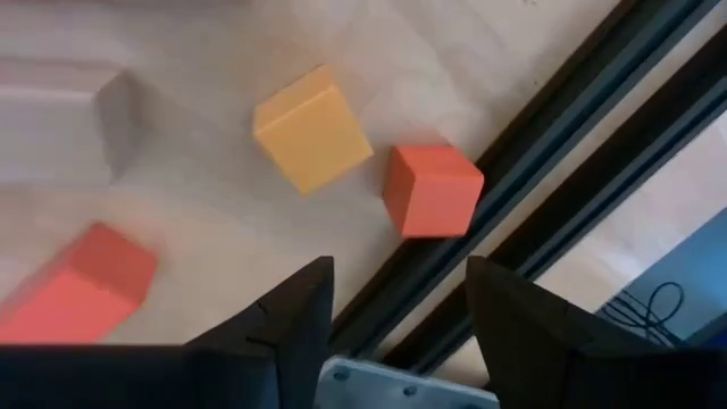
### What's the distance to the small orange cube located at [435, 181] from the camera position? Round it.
6 in

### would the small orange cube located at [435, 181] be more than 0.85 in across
Yes

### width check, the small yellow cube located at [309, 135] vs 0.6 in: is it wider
Yes

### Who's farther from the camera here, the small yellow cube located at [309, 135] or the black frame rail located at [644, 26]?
The black frame rail

